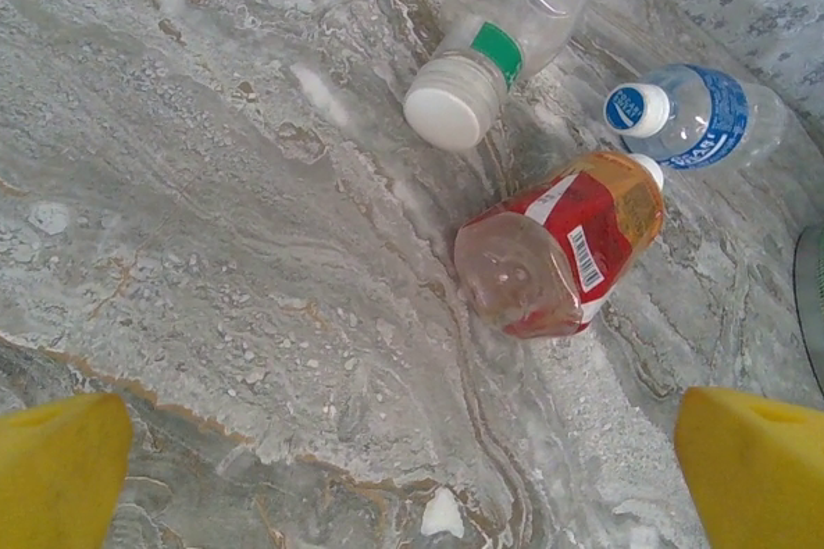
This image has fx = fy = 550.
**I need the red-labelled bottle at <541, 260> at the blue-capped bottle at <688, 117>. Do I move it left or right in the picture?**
right

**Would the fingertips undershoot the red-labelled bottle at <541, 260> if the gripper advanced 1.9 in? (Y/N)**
Y

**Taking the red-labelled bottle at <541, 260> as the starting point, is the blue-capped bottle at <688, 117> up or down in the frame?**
up

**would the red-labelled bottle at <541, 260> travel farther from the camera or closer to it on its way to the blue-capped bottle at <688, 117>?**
farther

